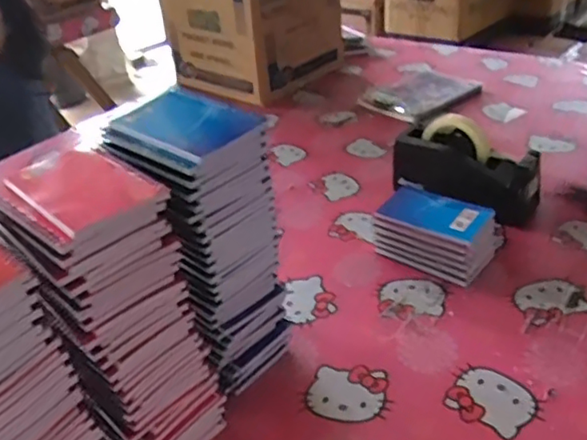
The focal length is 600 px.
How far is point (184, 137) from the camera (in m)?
0.54
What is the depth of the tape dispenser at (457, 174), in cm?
85.6
